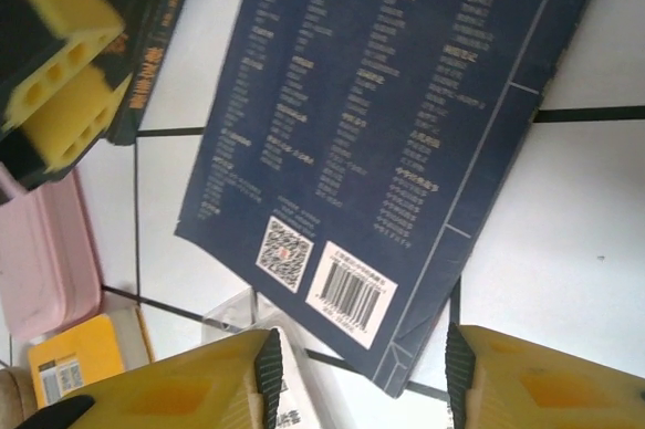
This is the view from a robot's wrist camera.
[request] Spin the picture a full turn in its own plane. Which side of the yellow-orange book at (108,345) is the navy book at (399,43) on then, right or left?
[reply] Right
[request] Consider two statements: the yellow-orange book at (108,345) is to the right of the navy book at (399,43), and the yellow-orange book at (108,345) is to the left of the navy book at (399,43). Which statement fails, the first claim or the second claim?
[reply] The first claim
